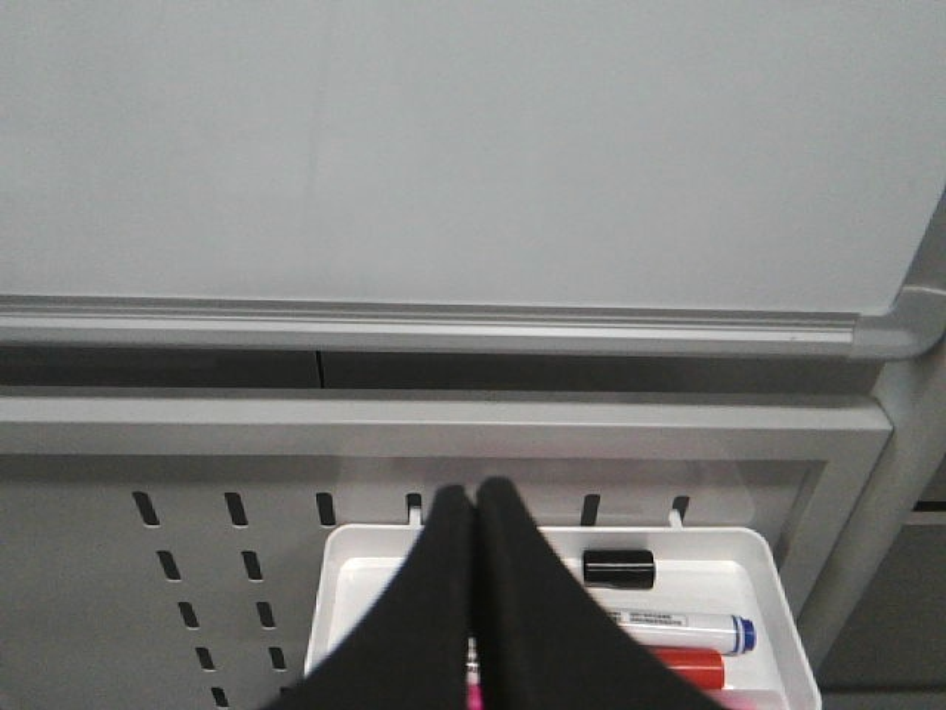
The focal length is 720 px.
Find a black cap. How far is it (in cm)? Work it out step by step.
Location: (606, 568)
Edges: (583, 568), (654, 568)
Apparent size = 654 - 583 = 71 px
Real size ≈ 3.1 cm
Distance from the camera = focal length · real size / apparent size = 720 · 3.1 / 71 = 31.4 cm
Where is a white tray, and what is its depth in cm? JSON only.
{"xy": [717, 570], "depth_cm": 33.2}
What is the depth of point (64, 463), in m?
0.307
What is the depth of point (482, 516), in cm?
9.9
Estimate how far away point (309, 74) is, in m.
0.206
